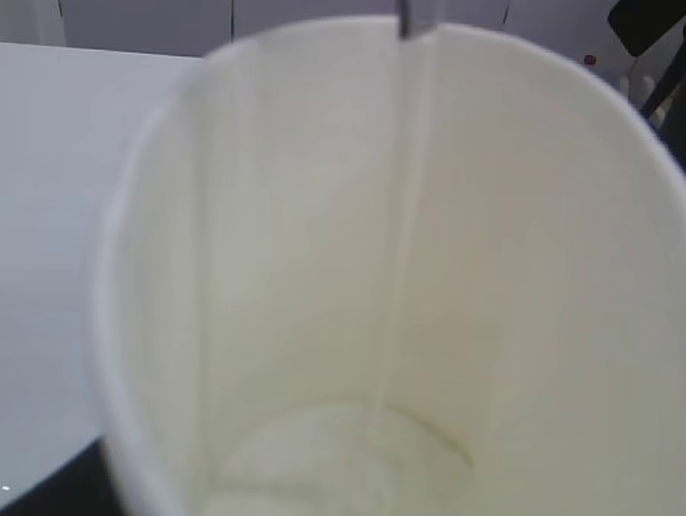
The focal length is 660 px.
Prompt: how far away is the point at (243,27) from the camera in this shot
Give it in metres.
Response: 1.562 m

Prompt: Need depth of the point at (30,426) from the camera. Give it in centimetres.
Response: 23.0 cm

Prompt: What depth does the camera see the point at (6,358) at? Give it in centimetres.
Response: 25.0 cm

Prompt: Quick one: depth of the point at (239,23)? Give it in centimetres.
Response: 155.2 cm

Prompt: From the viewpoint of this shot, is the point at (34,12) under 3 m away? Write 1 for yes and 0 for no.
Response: 1

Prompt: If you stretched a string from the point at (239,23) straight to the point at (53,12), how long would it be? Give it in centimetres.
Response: 41.2 cm

